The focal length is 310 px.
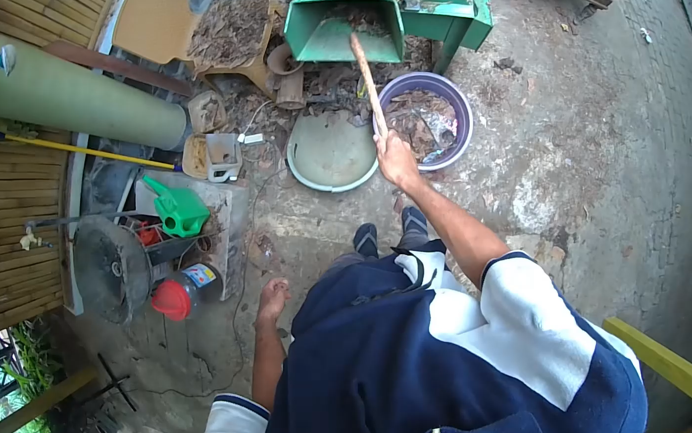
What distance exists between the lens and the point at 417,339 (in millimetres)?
306

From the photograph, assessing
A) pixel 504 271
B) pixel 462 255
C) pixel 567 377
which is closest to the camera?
pixel 567 377

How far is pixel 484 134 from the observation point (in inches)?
54.40

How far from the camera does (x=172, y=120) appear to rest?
133.0 cm

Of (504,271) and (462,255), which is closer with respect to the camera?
(504,271)

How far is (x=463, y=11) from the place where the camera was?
679 millimetres

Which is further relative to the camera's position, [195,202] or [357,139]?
[357,139]

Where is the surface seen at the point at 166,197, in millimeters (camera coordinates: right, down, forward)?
(-782, -67, 1156)

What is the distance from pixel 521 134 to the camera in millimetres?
1358

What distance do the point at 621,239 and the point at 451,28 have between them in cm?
168.5

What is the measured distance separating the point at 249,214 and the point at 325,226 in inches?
16.33

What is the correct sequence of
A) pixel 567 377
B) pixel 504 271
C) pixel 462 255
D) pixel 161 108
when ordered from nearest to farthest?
1. pixel 567 377
2. pixel 504 271
3. pixel 462 255
4. pixel 161 108

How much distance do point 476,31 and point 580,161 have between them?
1.125 m

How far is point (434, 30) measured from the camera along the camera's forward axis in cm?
84.7

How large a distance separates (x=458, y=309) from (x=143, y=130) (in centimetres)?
147.8

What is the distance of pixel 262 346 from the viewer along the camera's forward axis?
55.4 centimetres

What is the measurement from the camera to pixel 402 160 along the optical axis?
565 mm

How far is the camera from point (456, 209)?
0.484 meters

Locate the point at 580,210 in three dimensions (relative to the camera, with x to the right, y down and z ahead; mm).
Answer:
(1318, -11, 1348)

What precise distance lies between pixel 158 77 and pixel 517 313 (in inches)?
75.17

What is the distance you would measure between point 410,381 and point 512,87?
5.316 ft

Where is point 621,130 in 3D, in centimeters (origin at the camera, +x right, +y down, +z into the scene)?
(180.8, -53.0, 131.4)
